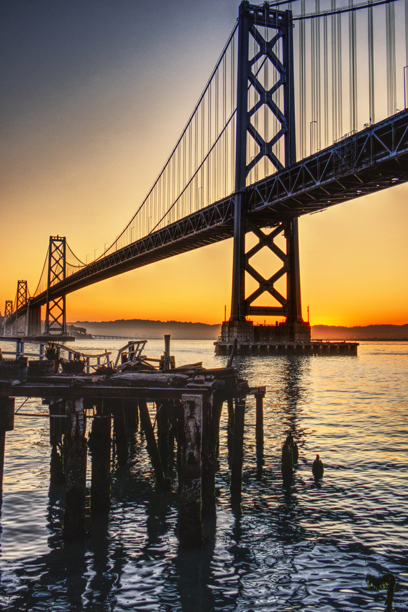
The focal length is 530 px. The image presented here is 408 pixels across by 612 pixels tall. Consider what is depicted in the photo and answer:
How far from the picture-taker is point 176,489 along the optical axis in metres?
10.1

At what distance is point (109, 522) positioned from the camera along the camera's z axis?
27.3 ft

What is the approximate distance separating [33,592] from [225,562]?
2.37 metres

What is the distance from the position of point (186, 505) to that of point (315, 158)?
39416 mm

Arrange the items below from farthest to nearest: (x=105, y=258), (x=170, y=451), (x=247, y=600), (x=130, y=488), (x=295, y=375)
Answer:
(x=105, y=258), (x=295, y=375), (x=170, y=451), (x=130, y=488), (x=247, y=600)

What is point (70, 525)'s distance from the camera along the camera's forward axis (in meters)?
7.52

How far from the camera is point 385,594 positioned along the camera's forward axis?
19.8 feet

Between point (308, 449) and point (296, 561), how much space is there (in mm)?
7192

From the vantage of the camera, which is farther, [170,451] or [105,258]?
[105,258]

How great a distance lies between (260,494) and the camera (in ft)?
32.4

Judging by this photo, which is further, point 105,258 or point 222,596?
point 105,258

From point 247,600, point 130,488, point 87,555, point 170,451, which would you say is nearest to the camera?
point 247,600

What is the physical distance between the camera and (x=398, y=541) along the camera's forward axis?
768 cm

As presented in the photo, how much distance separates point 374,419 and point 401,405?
536cm

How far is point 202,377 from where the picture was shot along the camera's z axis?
953 cm

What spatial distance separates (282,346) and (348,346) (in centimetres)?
1533

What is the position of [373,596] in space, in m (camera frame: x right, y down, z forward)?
(1.90, 3.25, 6.00)

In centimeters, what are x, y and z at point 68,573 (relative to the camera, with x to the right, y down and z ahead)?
(-167, 328, 654)

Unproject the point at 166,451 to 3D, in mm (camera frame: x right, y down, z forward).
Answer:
(-822, 3187, 11645)

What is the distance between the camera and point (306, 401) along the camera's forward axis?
24424mm

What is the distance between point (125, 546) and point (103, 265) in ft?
218

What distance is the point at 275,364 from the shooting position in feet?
150

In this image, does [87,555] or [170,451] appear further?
[170,451]
